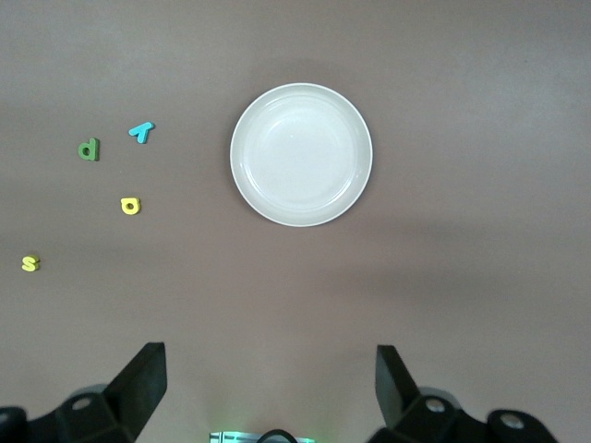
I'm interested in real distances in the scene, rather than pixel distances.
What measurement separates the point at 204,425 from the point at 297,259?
36.2 centimetres

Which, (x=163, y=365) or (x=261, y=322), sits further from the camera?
(x=261, y=322)

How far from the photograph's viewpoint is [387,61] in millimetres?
490

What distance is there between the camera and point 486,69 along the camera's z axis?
1.616ft

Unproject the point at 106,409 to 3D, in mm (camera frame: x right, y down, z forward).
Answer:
(-58, 56, 107)

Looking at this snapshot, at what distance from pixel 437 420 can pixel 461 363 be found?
0.599 metres

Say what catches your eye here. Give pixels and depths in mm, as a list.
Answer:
- beige plate [302, 153]: 517 mm

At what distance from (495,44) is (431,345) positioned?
1.542ft

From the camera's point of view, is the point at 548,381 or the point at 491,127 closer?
the point at 491,127

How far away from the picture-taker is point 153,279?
569 mm

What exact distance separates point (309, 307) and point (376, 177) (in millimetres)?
234

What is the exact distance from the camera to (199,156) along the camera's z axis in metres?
0.520

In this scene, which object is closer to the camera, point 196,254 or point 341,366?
point 196,254

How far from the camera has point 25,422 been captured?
0.106 m

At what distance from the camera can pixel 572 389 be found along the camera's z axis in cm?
62.6

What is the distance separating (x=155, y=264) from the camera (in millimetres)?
563

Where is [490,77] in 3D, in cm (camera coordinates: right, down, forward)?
(27.0, -20.4, 49.5)

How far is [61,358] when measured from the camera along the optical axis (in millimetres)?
605
